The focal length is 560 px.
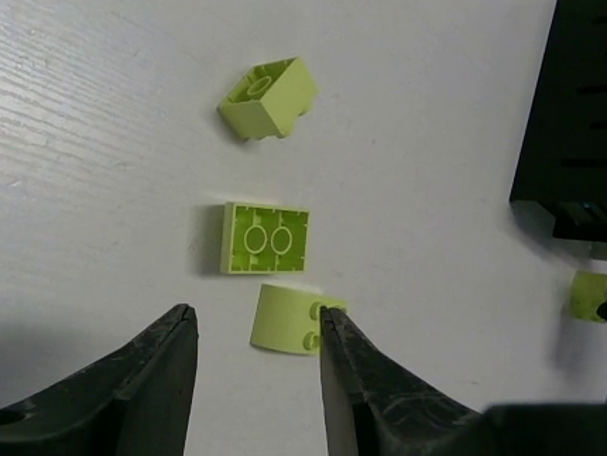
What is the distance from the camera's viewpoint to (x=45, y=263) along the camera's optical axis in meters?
0.21

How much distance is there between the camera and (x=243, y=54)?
0.879 feet

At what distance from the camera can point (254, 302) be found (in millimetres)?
284

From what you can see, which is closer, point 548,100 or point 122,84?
point 122,84

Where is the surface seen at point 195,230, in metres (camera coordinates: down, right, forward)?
(0.001, -0.050, 0.256)

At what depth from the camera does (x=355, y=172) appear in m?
0.33

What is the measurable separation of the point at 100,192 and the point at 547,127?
381 mm

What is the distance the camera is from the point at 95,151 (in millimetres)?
220

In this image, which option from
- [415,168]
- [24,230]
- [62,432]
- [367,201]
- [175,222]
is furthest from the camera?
[415,168]

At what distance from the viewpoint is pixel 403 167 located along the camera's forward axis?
36.3 centimetres

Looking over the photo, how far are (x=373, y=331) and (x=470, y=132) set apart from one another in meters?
0.17

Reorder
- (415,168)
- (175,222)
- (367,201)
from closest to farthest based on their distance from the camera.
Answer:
(175,222) → (367,201) → (415,168)

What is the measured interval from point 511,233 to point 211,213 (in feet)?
1.01

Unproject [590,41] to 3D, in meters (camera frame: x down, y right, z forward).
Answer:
(-0.151, 0.233, 0.466)

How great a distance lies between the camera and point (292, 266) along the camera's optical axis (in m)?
0.27

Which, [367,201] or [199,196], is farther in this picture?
[367,201]

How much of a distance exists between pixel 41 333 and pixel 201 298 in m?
0.07

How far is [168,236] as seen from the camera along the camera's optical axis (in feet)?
0.81

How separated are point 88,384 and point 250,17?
222 mm

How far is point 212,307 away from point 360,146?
0.13m

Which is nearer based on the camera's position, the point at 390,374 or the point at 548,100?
the point at 390,374

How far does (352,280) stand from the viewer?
33.6 centimetres

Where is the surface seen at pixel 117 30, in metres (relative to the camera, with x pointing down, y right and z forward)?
(-0.080, -0.075, 0.223)
